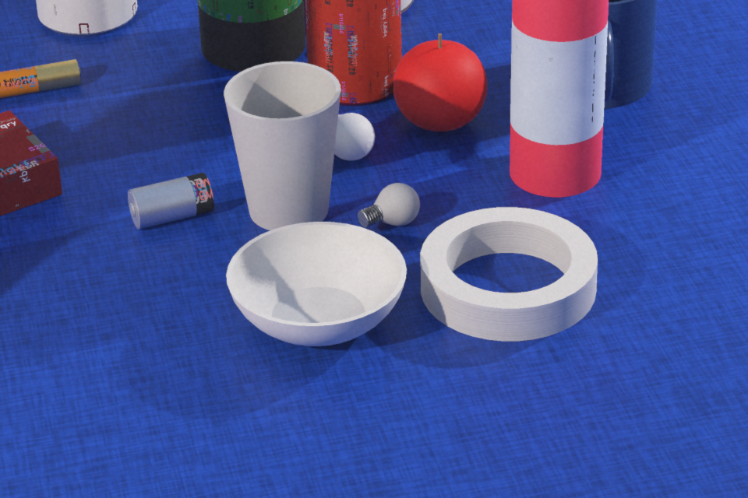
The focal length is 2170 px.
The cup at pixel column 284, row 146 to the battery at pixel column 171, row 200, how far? I'd say 0.09 m.
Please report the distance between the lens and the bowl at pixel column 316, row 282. Maybe 1.32 m.
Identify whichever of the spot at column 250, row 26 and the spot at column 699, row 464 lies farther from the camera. Probably the spot at column 250, row 26.
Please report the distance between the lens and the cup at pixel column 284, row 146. That's 1.33 m.
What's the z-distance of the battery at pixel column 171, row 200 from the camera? I'd say 1.37 m.
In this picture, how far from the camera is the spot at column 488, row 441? 1.20 m.
